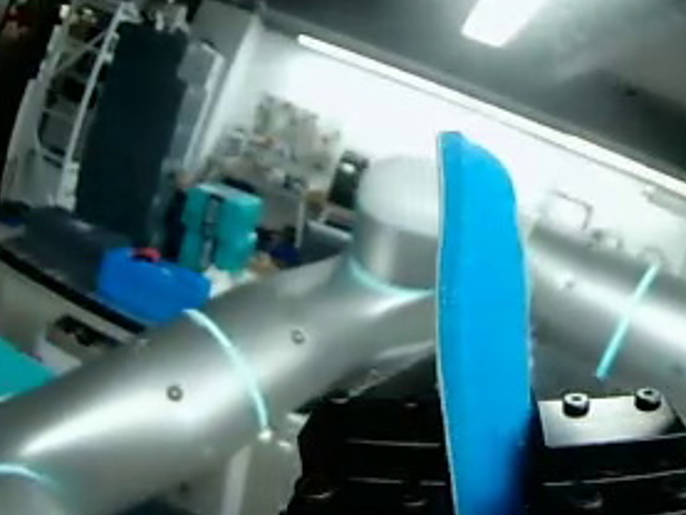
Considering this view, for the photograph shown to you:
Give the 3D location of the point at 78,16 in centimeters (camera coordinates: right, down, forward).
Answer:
(-267.1, -203.6, 414.3)

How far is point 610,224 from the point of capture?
4713mm

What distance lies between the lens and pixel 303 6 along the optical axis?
190.43 inches

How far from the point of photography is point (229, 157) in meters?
5.094

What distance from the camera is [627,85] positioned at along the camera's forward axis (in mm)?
4133

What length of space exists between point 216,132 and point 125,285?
4.016 metres

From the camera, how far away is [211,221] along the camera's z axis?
198.2 cm

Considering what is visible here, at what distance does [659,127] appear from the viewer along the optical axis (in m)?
4.316

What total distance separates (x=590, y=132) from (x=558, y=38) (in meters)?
1.134

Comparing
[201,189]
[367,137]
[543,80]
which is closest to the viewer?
[201,189]

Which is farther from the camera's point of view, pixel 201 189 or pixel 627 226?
pixel 627 226

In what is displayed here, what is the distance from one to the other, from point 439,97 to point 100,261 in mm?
4102

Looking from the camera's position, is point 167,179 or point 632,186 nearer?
point 167,179

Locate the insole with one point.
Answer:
(484,424)

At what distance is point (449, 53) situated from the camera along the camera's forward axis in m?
4.641

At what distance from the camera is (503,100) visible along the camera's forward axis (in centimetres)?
458.1

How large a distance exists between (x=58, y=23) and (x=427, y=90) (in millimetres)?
3769

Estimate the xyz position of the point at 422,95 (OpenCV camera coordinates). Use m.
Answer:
(0.761, -1.604, 4.984)
